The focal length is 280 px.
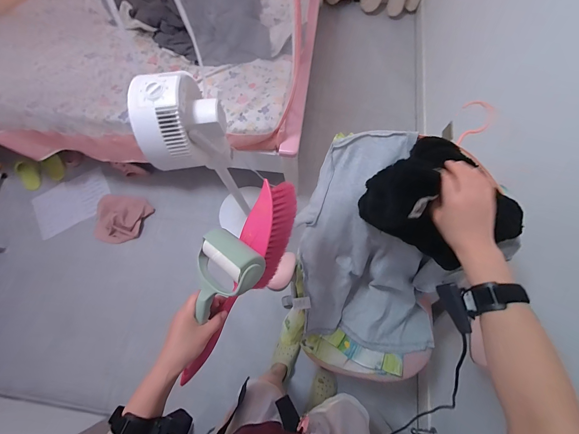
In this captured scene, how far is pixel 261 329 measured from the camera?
4.257 feet

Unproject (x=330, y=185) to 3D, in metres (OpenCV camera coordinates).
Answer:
(0.087, -0.067, 0.581)

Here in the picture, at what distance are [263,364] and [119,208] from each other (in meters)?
1.10

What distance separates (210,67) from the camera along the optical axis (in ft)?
3.55

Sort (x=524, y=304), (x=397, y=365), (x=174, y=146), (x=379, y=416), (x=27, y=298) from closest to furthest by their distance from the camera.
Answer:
(x=524, y=304)
(x=174, y=146)
(x=397, y=365)
(x=379, y=416)
(x=27, y=298)

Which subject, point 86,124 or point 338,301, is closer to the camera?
point 338,301

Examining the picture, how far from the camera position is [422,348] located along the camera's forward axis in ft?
2.60

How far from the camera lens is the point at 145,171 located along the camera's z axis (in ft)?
4.97

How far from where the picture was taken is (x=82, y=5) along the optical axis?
1.22 metres

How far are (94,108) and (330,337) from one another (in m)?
1.21

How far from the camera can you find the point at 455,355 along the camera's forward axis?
98.4 centimetres

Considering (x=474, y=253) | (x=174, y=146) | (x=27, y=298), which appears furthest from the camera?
(x=27, y=298)

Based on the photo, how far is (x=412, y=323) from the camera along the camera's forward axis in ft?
2.67

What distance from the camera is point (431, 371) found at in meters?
1.12

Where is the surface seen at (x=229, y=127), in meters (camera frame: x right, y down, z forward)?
(-0.223, -0.334, 1.038)

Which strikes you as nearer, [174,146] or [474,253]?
[474,253]

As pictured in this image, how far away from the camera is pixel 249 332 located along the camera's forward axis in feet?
4.27

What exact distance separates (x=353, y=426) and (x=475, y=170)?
22.05 inches

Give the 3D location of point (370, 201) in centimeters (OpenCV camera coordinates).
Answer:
(15.1, -2.9, 51.3)

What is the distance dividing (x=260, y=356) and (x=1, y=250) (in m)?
1.56

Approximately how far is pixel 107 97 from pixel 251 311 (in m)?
1.09

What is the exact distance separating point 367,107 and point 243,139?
104.9 cm

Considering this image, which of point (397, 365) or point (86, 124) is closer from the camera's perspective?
point (397, 365)
